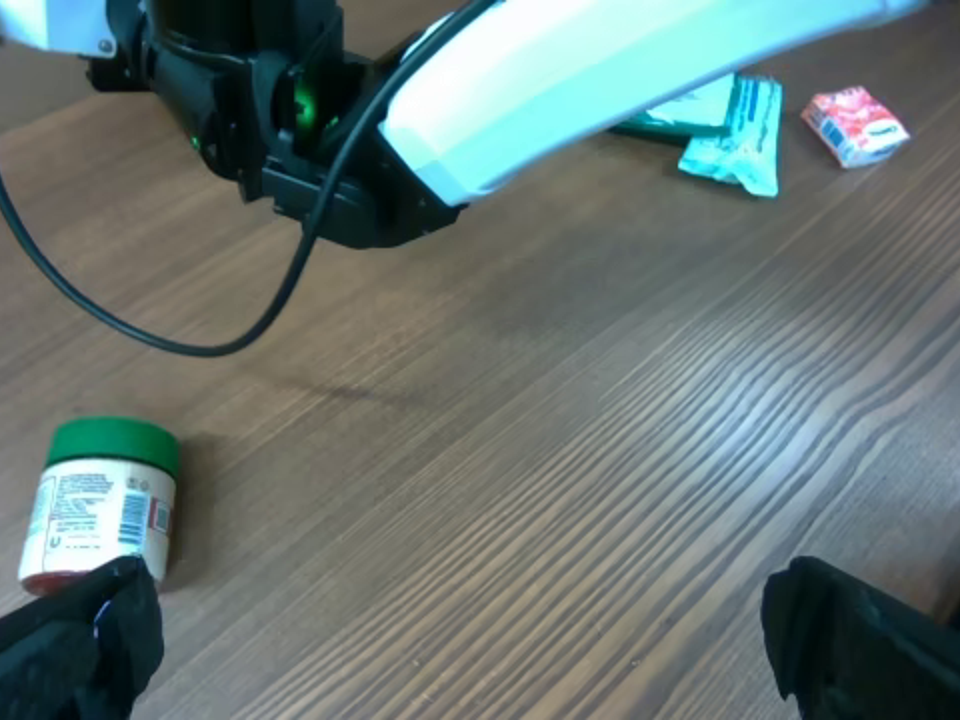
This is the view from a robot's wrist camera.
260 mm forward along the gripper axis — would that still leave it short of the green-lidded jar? Nope.
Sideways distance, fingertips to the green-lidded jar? Left 184 mm.
